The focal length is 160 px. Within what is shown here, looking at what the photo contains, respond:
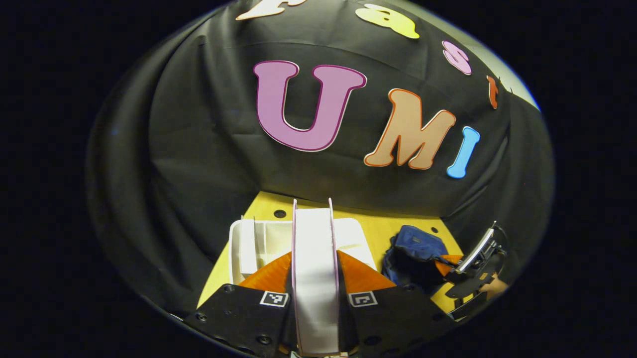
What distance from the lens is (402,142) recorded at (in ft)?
1.51

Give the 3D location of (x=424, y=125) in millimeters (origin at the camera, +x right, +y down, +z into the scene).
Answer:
(346, -216, 418)

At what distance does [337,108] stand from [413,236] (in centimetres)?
59.4

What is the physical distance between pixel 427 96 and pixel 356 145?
31.7 centimetres

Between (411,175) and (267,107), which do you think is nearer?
(267,107)

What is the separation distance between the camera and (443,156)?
1.685ft

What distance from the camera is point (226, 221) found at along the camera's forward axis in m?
0.61

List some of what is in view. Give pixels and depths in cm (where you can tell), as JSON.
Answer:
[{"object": "book", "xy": [313, 258], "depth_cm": 10.8}, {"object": "bookshelf", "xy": [249, 243]}]

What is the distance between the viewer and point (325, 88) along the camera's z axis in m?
0.33

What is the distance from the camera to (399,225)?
69.3cm

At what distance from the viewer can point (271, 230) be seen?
0.37 metres

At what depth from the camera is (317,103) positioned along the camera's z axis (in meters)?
0.36

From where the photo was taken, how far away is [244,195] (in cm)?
64.5

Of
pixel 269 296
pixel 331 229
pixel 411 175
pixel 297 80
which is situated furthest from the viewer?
pixel 411 175

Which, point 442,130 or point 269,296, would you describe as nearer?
point 269,296

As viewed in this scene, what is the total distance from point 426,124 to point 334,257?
0.54 meters

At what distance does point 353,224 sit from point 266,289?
386 mm

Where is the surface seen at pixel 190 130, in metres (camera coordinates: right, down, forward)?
(-0.456, -0.208, 0.391)
